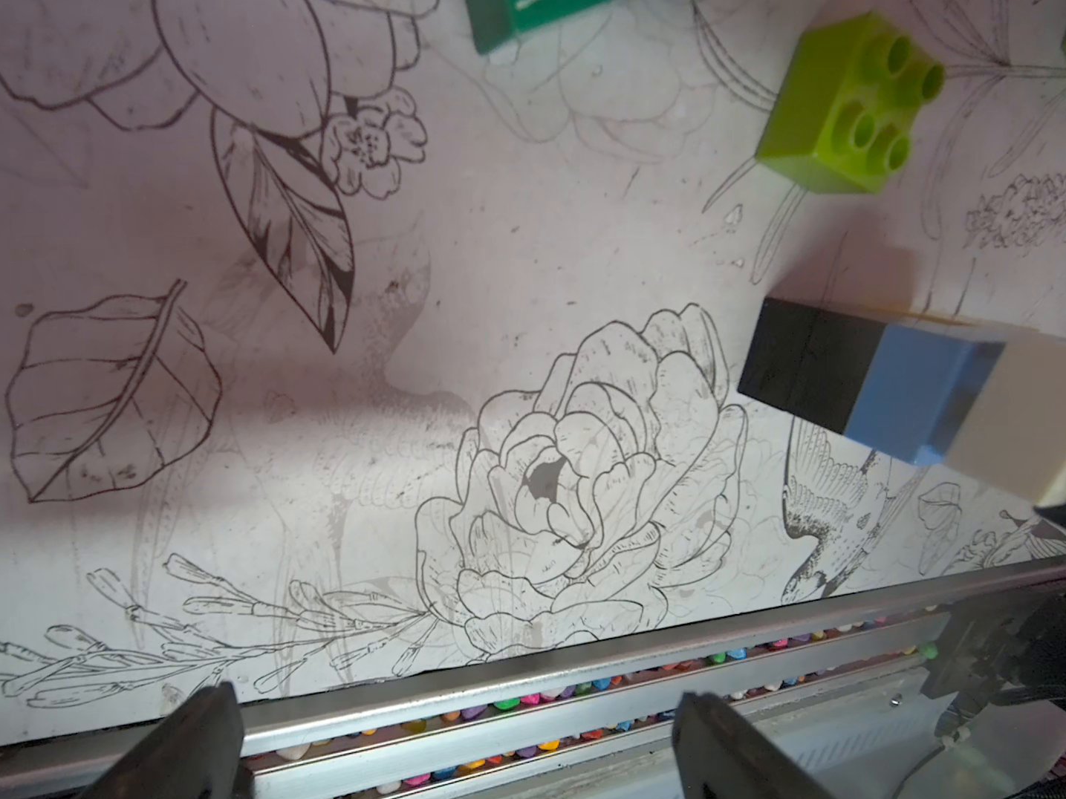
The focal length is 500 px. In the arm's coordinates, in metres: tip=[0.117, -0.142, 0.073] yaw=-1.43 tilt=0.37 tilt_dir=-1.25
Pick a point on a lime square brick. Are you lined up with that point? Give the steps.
Lime square brick: at (859, 84)
Where the gripper would land: (385, 528)
Offset right in the image ≈ 0.126 m
Offset up in the image ≈ 0.111 m
Image right, in the arm's axes = (cos(yaw), sin(yaw)) = (cos(-1.43), sin(-1.43)) = (0.140, -0.990)
Image up, in the arm's axes = (-sin(yaw), cos(yaw)) = (0.990, 0.140)
Move = offset right × image right + offset up × image up = 0.126 × (0.140, -0.990) + 0.111 × (0.990, 0.140) = (0.128, -0.109) m
Goal = tip + move = (0.117, -0.142) + (0.128, -0.109) = (0.245, -0.251) m
Length of the move = √(0.128² + (-0.109)²) = 0.168 m
Lined up (within 0.02 m)? 0.168 ≥ 0.02, so no
